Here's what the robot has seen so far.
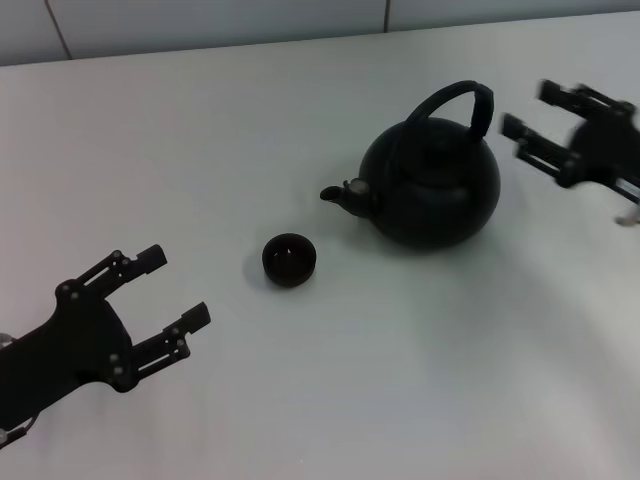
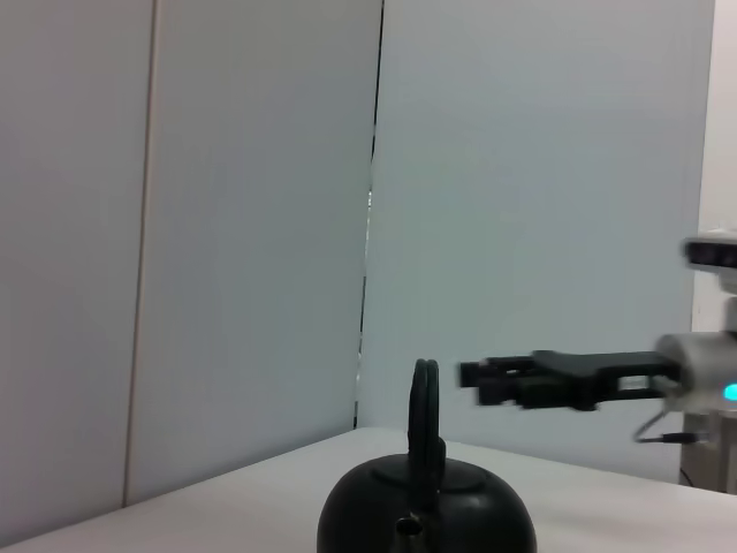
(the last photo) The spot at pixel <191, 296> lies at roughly 66 cm from the camera.
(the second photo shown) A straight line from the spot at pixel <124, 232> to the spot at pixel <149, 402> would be 15 cm long.
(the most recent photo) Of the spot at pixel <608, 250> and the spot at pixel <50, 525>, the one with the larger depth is the spot at pixel <608, 250>.
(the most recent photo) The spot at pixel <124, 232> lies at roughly 58 cm from the camera.
